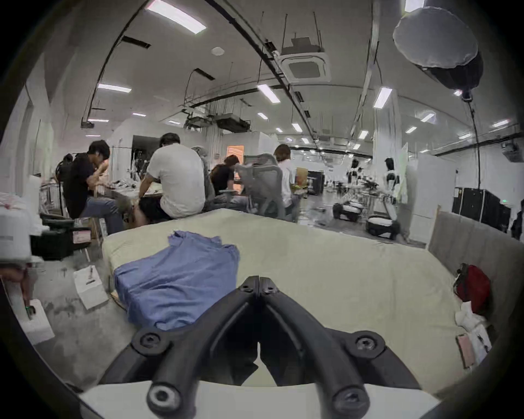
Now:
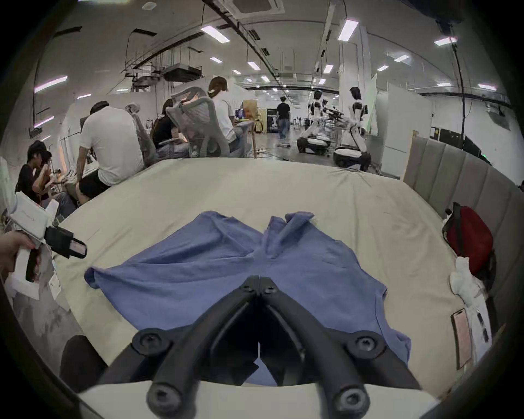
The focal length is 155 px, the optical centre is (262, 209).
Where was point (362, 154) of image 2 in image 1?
[392, 223]
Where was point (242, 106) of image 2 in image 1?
[296, 172]
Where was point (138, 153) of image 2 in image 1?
[202, 196]
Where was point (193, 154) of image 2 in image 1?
[253, 210]
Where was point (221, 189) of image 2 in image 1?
[295, 252]
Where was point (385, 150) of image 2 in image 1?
[413, 218]
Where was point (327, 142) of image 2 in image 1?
[360, 209]
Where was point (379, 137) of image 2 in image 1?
[408, 205]
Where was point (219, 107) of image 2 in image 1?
[284, 175]
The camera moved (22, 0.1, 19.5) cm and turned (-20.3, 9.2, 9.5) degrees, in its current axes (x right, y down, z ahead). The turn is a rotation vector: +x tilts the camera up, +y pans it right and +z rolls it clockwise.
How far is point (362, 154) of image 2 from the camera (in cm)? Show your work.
Same point in image 1: (392, 223)
Lens distortion: too large to triangulate
Depth by eye ≈ 223.2 cm
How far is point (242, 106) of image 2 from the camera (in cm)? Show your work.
Same point in image 1: (296, 172)
Lens distortion: too large to triangulate
Depth by eye ≈ 161.9 cm
